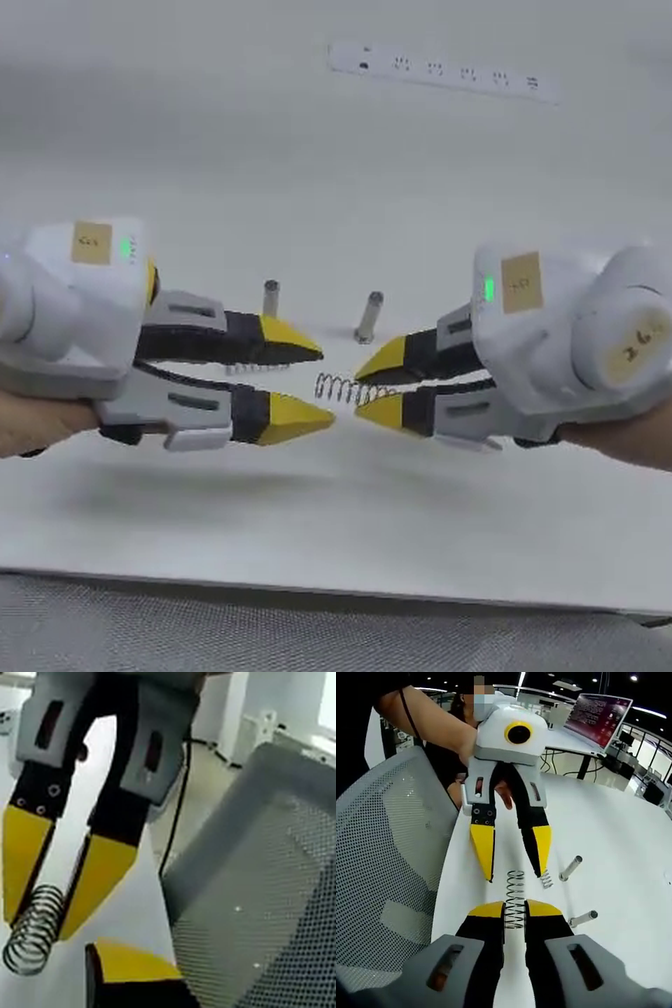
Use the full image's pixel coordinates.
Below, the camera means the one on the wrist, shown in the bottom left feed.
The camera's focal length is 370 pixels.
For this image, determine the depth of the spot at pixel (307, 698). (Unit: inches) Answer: 186.1 in.
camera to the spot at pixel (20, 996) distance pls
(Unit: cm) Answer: Close to 19.5 cm.
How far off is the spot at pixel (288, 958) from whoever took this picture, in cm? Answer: I'd say 24.1 cm.
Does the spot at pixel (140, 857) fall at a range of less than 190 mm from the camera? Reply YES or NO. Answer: NO.
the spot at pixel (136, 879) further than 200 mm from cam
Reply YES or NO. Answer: YES.
